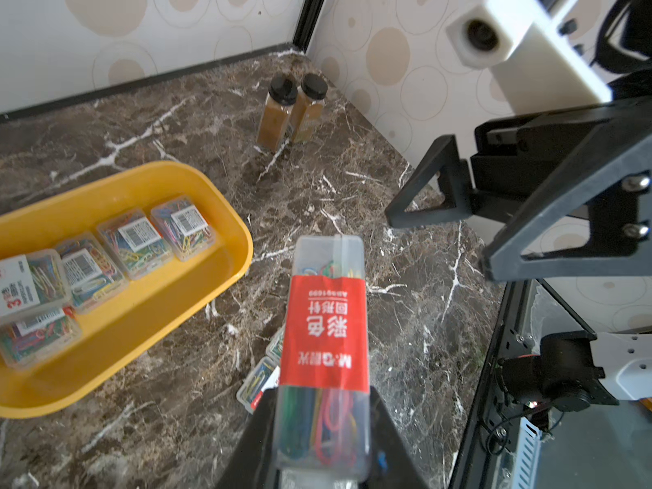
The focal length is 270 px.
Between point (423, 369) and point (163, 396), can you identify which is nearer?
point (163, 396)

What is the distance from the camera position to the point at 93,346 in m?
0.267

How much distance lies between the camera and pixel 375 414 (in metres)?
0.077

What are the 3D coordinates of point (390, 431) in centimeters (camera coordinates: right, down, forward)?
(1.7, 4.6, 7.2)

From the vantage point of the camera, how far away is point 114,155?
0.360 meters

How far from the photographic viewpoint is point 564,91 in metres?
0.154

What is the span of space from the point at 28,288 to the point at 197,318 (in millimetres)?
148

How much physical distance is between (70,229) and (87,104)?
20.5cm

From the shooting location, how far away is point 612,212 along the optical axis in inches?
5.10

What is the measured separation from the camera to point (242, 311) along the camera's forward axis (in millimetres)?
348

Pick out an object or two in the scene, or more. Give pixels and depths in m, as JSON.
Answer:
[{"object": "yellow tub", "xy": [150, 321], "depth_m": 0.297}, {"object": "clip box", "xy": [326, 321], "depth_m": 0.081}]

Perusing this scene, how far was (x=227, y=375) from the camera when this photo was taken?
312 millimetres

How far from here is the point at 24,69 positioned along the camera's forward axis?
33.5 cm

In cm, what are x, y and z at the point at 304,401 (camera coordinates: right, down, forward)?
(-0.6, 3.8, 7.0)

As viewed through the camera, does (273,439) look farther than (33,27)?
No

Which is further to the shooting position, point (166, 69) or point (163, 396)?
point (166, 69)

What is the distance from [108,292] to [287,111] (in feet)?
1.053

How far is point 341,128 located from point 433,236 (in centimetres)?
29.1
